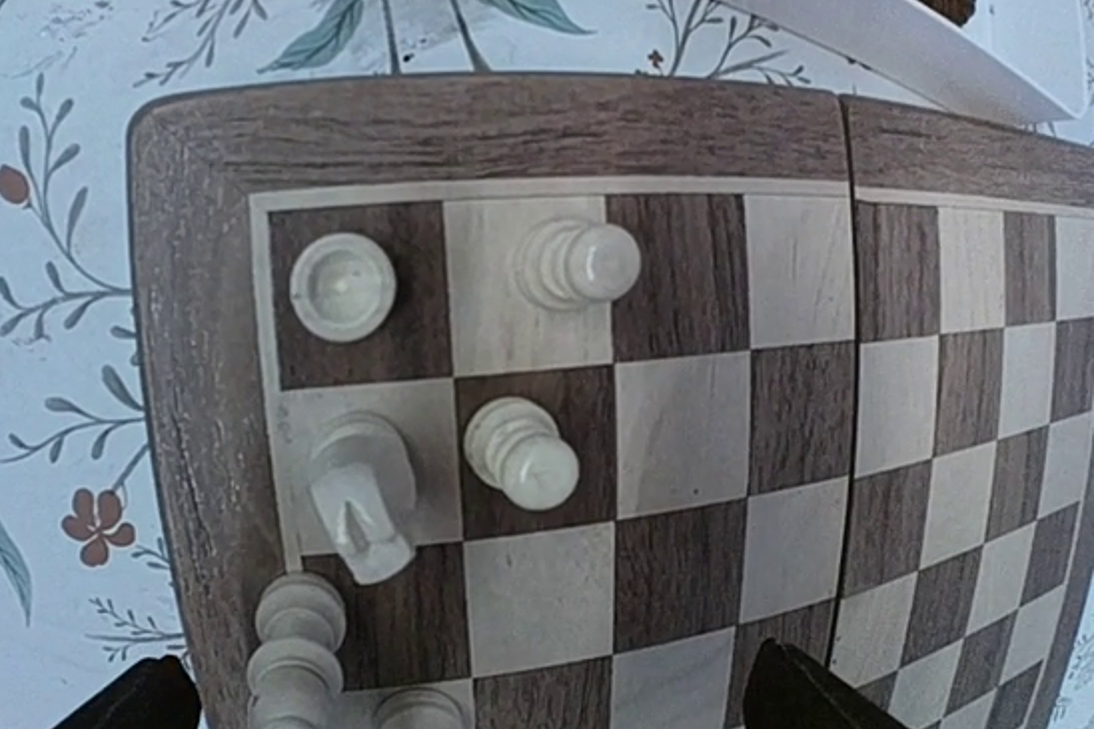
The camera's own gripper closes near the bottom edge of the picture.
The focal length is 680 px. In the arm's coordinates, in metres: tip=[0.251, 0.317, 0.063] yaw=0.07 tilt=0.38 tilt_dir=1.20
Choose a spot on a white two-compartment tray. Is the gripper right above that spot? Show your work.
White two-compartment tray: at (1017, 74)
Spot straight below the gripper: (439, 612)
Error right in the picture ≈ 0.145 m
Error up in the picture ≈ 0.114 m
Picture right, in the arm's axes = (cos(yaw), sin(yaw)) = (cos(0.07), sin(0.07)) = (0.998, 0.070)
Picture up, in the arm's axes = (-sin(yaw), cos(yaw)) = (-0.070, 0.998)
Move = error right × picture right + error up × picture up = 0.145 × (0.998, 0.070) + 0.114 × (-0.070, 0.998) = (0.137, 0.124) m
Target = tip + move = (0.251, 0.317) + (0.137, 0.124) = (0.388, 0.441) m
Distance to move = √(0.137² + 0.124²) = 0.185 m
Lined up (within 0.02 m)? 0.185 ≥ 0.02, so no
